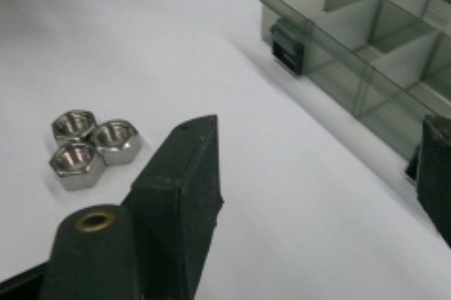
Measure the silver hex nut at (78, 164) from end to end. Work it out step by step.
True size ≈ 2.3 cm
Edges: (68, 144), (89, 187)
Size in the image = √((89 - 68)² + (187 - 144)²) = 48 px
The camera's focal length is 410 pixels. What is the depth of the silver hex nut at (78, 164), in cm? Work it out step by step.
Distance = focal length × true size / size in the image = 410 × 2.3 / 48 = 19.6 cm
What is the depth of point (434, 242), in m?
0.195
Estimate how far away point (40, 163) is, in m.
0.205
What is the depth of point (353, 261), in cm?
18.5
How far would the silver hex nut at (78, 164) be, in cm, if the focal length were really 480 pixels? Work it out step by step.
Distance = focal length × true size / size in the image = 480 × 2.3 / 48 = 23.0 cm
